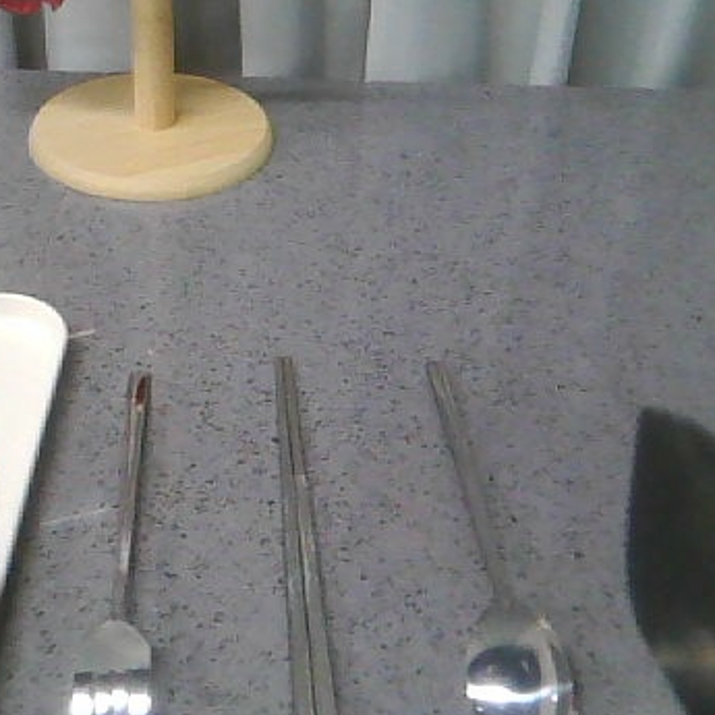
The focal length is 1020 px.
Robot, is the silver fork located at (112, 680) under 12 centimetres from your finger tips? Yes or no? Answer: No.
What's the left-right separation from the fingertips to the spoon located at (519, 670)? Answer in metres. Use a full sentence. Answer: The lateral move that lines the hand up with the spoon located at (519, 670) is 0.070 metres right.
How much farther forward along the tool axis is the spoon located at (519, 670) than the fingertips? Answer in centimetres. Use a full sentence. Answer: The remaining forward travel before the fingers are even with the spoon located at (519, 670) is 17.4 centimetres.
